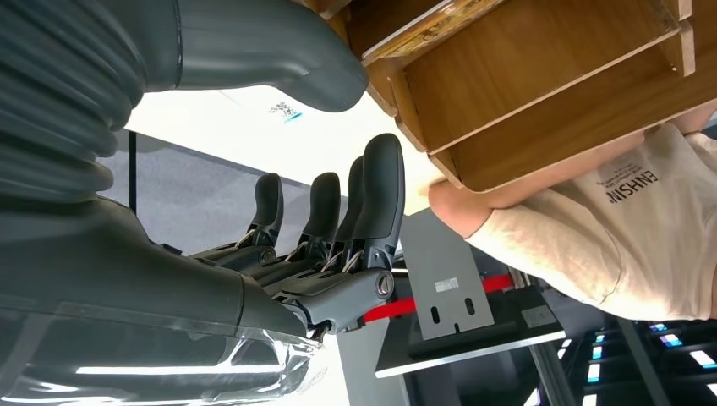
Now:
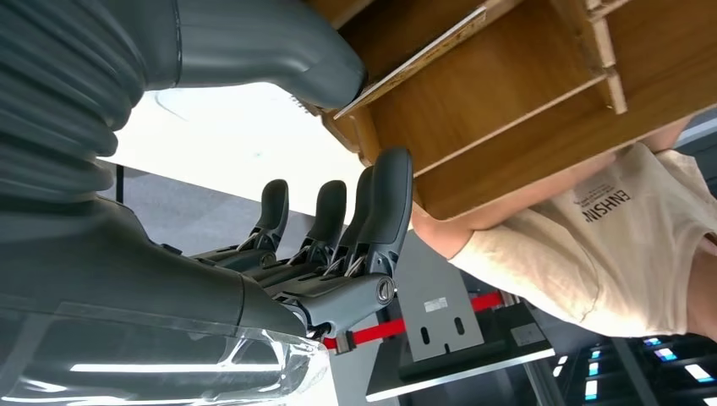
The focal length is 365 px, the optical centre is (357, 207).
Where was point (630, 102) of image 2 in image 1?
[697, 64]
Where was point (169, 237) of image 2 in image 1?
[180, 215]
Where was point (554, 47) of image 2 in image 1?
[619, 0]
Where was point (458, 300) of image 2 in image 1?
[469, 281]
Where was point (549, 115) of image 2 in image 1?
[602, 79]
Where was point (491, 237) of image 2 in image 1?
[511, 216]
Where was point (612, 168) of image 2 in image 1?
[640, 149]
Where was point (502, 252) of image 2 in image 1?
[522, 231]
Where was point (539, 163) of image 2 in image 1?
[590, 131]
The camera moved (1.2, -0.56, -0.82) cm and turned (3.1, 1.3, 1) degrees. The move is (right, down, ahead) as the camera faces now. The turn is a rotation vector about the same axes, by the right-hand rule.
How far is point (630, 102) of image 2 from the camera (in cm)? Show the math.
Same point in image 1: (697, 64)
Lens distortion: small
With the camera's turn undone = (697, 64) rotated by (-3.1, -1.3, -1) degrees = (673, 83)
Parallax in x = 673 - 630 = 43 px
Pixels from centre = 673 - 357 = 316 px
Depth = (focal length × move right - pixels from centre × move ahead) / parallax = (365 × 1.2 - 316 × (-0.82)) / 43 = (438 - (-259.12)) / 43 = 697.12 / 43 = 16.2 cm
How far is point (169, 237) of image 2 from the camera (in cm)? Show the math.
Same point in image 1: (180, 215)
Lens distortion: small
With the camera's turn undone = (180, 215) rotated by (-3.1, -1.3, -1) degrees = (169, 238)
Parallax in y = 238 - 237 = 1 px, too small to triangulate
Estimated depth ≈ 207.9 cm
